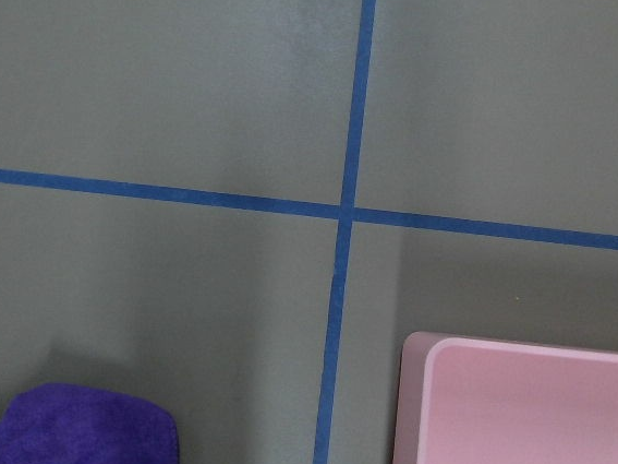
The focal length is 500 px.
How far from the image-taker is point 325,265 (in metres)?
0.36

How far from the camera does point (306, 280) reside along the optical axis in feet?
1.19

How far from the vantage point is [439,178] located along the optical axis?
1.205ft

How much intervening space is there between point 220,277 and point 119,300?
7.5cm

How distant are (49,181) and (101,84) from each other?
0.266ft

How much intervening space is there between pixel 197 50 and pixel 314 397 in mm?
266

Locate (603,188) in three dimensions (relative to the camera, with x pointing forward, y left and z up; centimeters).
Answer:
(36.8, -21.3, 3.2)

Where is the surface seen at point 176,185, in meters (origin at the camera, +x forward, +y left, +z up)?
(0.365, 0.097, 0.034)

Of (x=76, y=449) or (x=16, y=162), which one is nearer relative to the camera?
(x=76, y=449)

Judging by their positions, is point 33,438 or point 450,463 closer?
point 33,438

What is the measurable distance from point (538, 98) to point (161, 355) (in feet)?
1.08

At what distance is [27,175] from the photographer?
365 mm

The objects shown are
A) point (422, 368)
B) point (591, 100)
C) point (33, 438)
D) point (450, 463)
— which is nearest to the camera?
point (422, 368)

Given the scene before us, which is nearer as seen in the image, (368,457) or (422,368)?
(422,368)

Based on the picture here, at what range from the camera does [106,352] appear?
1.176 ft

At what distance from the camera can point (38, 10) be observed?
37.3 centimetres

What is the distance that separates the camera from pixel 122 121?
0.37m

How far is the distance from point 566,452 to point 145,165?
1.173 ft

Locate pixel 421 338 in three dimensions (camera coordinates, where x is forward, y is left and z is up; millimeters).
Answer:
(309, -68, -65)

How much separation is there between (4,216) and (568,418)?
1.392 ft

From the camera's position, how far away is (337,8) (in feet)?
1.23

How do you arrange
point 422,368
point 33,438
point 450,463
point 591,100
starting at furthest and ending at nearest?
point 591,100 → point 450,463 → point 33,438 → point 422,368

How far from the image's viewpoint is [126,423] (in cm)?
33.2
